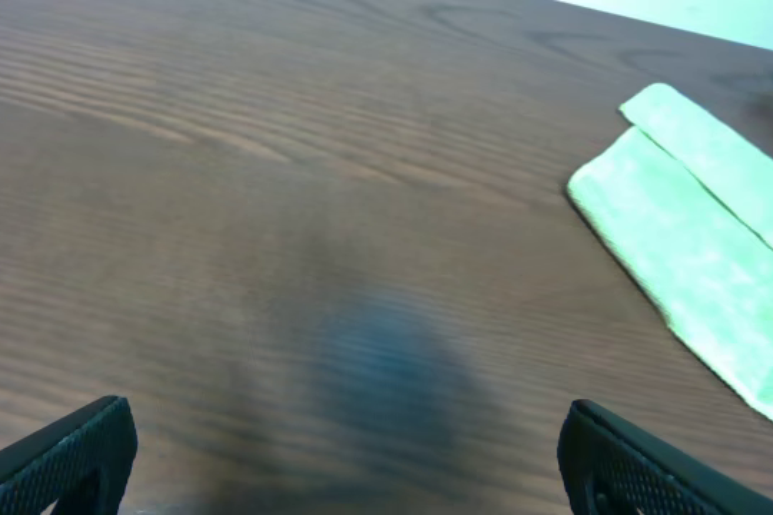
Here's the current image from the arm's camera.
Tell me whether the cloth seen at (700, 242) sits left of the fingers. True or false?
False

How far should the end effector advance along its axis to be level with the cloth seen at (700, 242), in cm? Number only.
21.5

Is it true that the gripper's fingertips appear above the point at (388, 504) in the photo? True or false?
True

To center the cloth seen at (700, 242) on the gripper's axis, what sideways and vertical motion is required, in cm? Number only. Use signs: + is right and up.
(24.3, -5.5)

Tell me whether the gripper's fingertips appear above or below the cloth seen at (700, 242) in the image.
Below

